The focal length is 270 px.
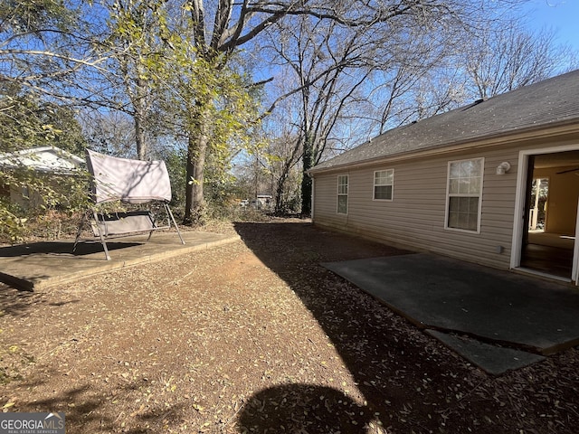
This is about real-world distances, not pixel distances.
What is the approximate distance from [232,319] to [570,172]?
11.7 metres

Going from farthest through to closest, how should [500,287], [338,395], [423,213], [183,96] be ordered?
[423,213]
[500,287]
[183,96]
[338,395]

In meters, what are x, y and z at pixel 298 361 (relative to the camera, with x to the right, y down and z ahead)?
(0.09, 1.30, 2.44)

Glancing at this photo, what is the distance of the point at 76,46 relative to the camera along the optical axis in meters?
3.47

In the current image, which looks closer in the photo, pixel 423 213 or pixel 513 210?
pixel 513 210

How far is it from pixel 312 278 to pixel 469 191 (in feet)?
12.7

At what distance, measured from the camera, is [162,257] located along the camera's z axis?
18.8 ft

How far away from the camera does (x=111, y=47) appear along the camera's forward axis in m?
3.06

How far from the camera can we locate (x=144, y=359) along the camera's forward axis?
2.39 meters

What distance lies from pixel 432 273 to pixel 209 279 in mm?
3982

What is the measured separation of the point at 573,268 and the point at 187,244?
7367 millimetres

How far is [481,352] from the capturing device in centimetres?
253

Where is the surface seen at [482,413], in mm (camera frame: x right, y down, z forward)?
(1338, 1363, 1872)

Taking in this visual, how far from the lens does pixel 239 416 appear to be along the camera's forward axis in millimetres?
1824

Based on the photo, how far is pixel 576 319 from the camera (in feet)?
10.2

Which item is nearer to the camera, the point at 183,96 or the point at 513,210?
the point at 183,96

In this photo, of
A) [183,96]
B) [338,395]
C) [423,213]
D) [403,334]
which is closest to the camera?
[338,395]

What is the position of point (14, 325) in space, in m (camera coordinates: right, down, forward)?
(-2.92, 1.16, 2.87)

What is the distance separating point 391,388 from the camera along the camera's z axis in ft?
6.97

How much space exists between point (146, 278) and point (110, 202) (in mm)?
1544

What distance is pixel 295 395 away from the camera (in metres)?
2.02

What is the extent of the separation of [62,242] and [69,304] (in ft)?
15.1

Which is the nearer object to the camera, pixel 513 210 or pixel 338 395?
pixel 338 395
